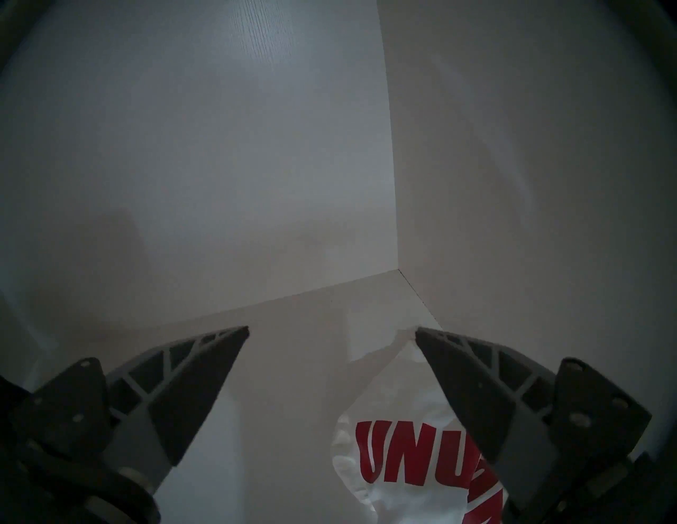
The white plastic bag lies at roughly 213 mm from the camera.
